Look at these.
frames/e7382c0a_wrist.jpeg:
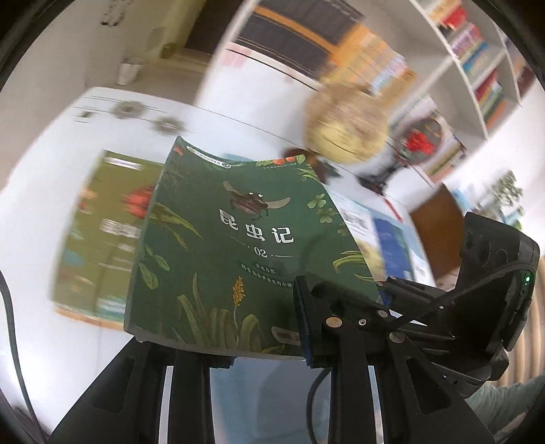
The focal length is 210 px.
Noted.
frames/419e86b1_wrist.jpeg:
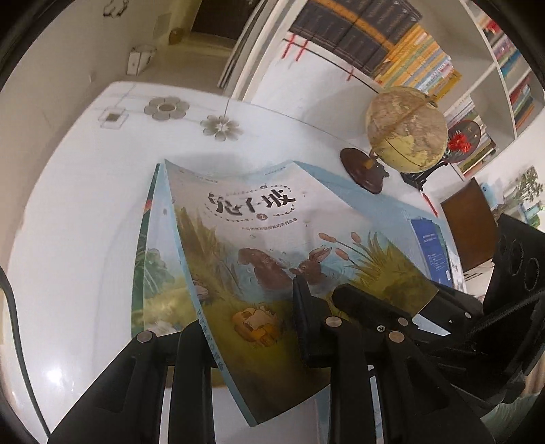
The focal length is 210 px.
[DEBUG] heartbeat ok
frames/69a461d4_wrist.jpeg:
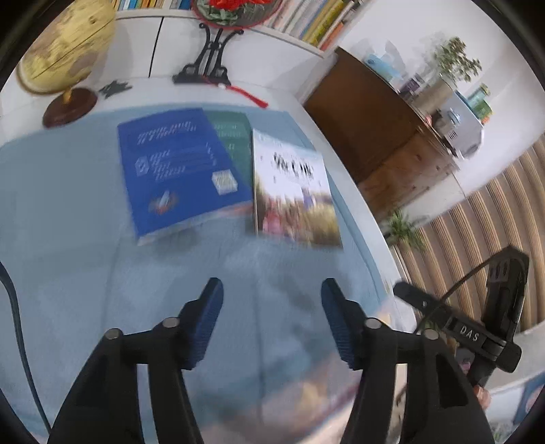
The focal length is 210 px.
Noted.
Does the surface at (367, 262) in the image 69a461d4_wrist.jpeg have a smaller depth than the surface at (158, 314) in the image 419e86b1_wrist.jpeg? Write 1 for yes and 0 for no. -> 0
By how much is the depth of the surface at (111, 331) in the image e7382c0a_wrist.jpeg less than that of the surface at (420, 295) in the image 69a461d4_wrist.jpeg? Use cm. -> 3.6 cm
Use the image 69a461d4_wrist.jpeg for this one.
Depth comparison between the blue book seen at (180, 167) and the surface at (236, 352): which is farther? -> the blue book seen at (180, 167)
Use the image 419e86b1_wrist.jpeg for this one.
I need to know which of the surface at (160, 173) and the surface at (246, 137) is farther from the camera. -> the surface at (246, 137)
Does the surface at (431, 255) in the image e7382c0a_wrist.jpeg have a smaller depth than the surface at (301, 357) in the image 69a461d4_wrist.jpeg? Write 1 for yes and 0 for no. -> 0
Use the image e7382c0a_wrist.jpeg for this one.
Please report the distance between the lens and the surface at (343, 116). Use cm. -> 31.5 cm
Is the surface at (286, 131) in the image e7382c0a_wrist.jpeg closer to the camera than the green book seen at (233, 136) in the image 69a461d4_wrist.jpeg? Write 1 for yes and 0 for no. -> 0
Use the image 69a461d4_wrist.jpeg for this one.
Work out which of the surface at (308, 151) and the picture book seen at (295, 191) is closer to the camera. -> the picture book seen at (295, 191)
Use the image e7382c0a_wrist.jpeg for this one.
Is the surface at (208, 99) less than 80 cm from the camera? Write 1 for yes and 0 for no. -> 1
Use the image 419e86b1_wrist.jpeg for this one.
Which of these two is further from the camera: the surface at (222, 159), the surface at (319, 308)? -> the surface at (222, 159)
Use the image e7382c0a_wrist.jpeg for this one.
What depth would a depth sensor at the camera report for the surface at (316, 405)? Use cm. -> 20.1 cm
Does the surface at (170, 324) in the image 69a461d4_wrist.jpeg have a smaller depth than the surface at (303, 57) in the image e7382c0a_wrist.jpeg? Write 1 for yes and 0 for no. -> 1
